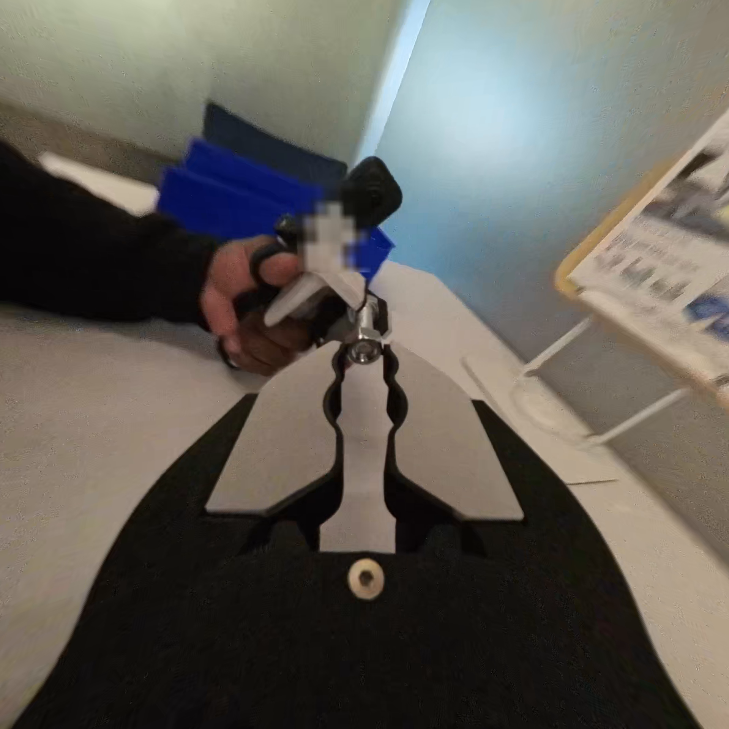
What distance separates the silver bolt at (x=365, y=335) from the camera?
5.4 inches
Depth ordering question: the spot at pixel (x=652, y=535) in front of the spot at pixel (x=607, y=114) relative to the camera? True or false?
true
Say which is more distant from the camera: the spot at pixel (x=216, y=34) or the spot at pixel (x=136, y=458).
the spot at pixel (x=216, y=34)
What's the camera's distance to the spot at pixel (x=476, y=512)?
2.4 inches
